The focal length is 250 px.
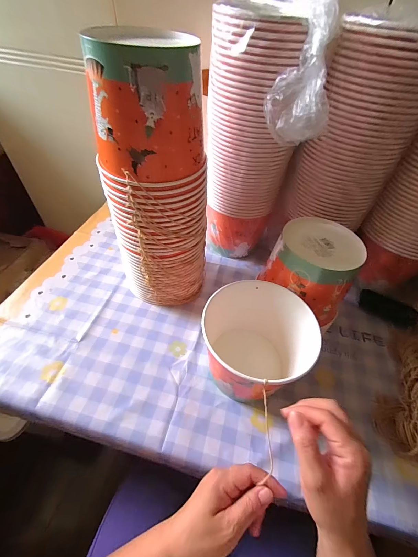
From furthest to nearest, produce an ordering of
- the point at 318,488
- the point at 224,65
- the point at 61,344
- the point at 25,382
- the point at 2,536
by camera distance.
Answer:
the point at 2,536 > the point at 61,344 > the point at 25,382 > the point at 224,65 > the point at 318,488

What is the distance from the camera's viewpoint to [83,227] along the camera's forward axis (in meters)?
0.67

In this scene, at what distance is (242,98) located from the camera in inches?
14.70

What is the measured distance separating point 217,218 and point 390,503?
54.2cm

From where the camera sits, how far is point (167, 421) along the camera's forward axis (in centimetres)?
37.9

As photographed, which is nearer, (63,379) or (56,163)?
(63,379)

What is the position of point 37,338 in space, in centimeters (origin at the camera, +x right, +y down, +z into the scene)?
(-31.7, 11.1, 46.0)

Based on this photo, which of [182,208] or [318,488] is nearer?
[318,488]

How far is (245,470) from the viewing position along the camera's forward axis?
0.28m

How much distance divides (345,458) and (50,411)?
1.288 ft

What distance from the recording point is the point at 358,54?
32.5cm

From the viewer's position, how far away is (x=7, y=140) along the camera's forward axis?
81.7 cm

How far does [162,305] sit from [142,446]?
25.1cm

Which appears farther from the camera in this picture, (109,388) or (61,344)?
(61,344)

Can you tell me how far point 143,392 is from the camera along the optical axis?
1.329ft

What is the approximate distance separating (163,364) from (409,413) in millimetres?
401

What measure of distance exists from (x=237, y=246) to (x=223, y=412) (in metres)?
0.36

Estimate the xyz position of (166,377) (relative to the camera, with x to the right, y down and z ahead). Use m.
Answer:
(-0.073, 0.168, 0.422)

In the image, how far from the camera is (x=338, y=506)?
0.22m

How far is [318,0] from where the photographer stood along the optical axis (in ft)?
0.93

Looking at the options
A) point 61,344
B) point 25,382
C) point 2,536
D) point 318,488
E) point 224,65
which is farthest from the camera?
point 2,536

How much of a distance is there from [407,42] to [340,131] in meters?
0.11

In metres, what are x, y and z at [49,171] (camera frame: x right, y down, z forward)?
(-0.614, -0.411, 0.959)
